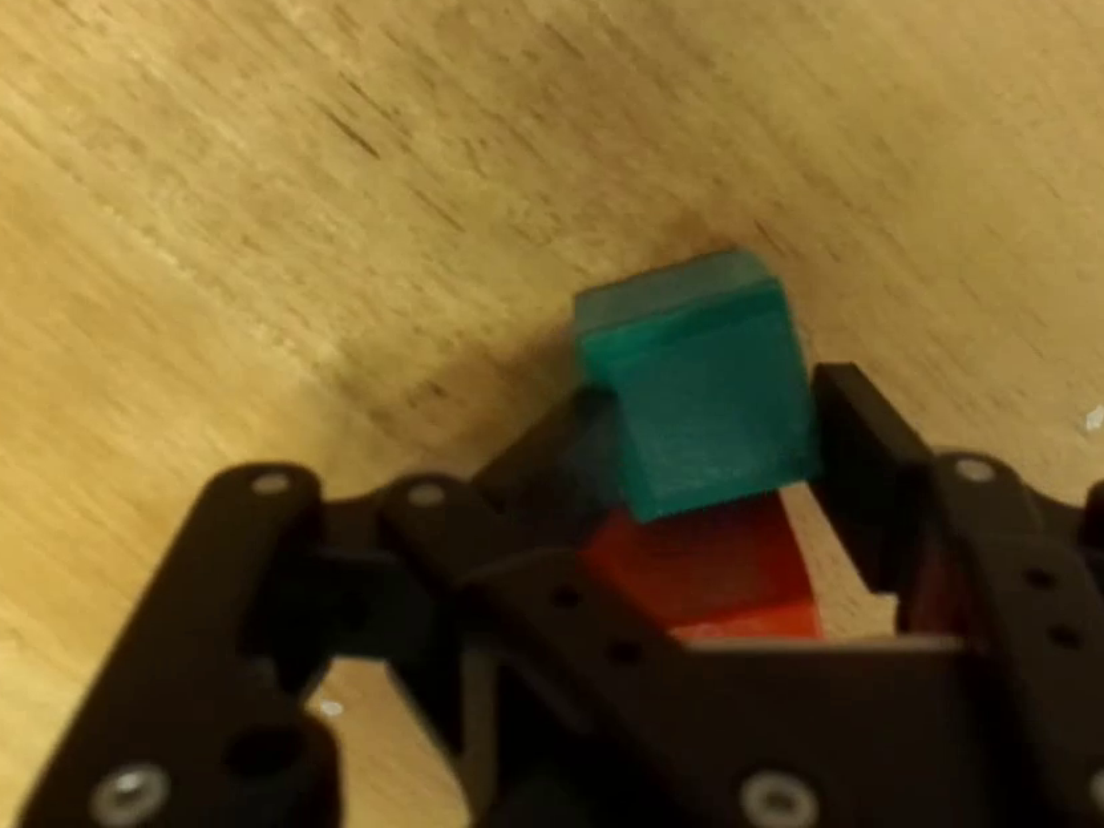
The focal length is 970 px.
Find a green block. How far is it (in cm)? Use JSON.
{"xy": [706, 395], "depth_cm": 15.6}
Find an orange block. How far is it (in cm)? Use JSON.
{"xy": [724, 564], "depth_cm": 15.9}
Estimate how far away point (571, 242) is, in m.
0.176
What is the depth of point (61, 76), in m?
0.166
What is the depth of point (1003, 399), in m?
0.186
